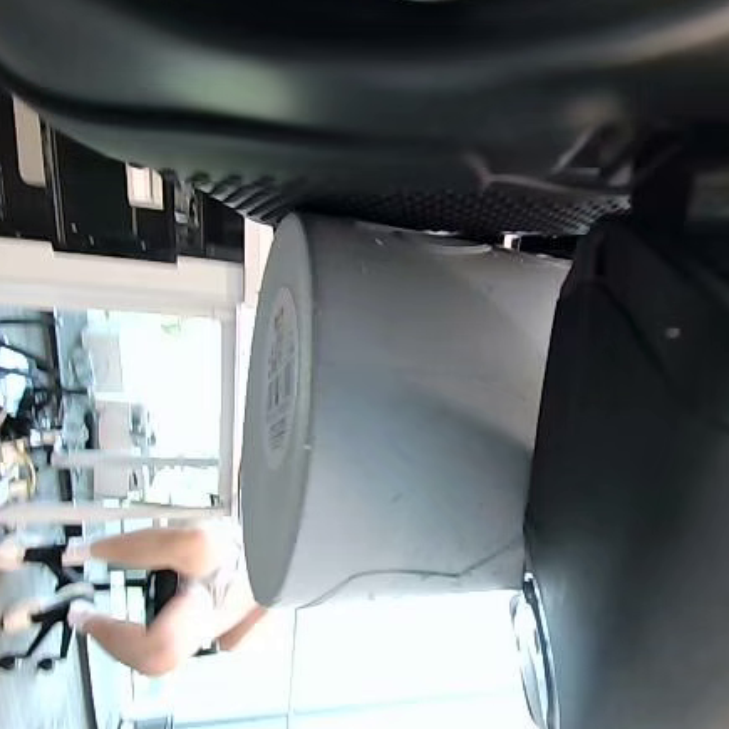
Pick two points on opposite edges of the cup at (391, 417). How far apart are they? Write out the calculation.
Physical size ≈ 5.3 cm
Endpoints: (363, 593), (421, 234)
Apparent size = √((421 − 363)² + (593 − 234)²) = 364 px
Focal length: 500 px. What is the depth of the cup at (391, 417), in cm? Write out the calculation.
Depth = focal length × physical size / apparent size = 500 × 5.3 / 364 = 7.3 cm
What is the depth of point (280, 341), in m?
0.075
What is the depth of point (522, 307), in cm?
7.7
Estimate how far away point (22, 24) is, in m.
0.042
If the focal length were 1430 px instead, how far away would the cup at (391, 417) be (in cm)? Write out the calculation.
Depth = focal length × physical size / apparent size = 1430 × 5.3 / 364 = 20.8 cm
